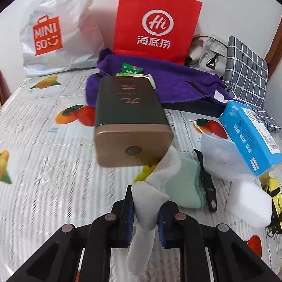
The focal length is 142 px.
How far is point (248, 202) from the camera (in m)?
0.143
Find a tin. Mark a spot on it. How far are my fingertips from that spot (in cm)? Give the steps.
Where the fingertips would meet: pixel (144, 190), depth: about 13.1 cm
Tin: pixel (130, 123), depth: about 13.2 cm
Forward = object depth - fingertip depth = 13.2 - 13.1 = 0.1 cm
Right of the fingertips: about -1.3 cm
Down from the fingertips: about -6.4 cm
Distance = sqrt(forward^2 + right^2 + down^2) = sqrt(0.1^2 + (-1.3)^2 + (-6.4)^2) = 6.5 cm
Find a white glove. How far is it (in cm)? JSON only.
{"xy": [147, 201], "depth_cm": 8.9}
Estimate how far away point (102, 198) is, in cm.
14.6
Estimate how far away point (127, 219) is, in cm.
7.5
